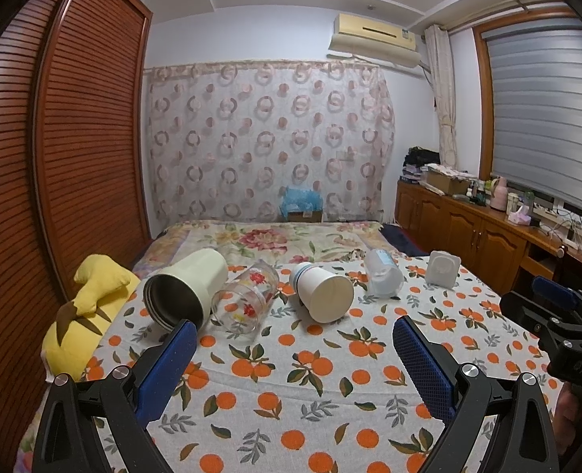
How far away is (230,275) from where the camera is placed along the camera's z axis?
44.2 centimetres

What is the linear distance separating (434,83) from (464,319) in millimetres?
2454

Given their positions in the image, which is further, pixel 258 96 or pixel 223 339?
pixel 258 96

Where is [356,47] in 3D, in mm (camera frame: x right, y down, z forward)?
(585, -1753, 1702)

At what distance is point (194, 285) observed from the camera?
271mm

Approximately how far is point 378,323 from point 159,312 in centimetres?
30.8

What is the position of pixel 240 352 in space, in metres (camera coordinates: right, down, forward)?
(-0.061, 0.139, 0.268)

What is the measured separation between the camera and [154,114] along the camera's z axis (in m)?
1.827

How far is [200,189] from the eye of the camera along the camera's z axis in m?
2.145

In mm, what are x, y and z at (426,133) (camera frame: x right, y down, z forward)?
(1423, -1118, 2139)

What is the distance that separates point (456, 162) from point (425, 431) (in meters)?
2.385

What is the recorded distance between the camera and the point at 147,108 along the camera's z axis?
70.51 inches

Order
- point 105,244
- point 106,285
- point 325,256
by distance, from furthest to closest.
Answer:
point 325,256 → point 105,244 → point 106,285

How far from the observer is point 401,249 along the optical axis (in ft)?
4.061

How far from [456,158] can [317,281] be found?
2.313 m

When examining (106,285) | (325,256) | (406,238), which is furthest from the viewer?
(406,238)

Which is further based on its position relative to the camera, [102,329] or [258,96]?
[258,96]

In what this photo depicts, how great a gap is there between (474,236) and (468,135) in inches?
42.05

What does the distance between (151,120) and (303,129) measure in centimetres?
144.6

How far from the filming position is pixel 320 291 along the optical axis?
0.302 metres

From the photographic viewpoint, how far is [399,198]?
2.326 metres

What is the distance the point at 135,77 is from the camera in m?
0.910

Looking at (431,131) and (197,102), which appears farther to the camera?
(431,131)
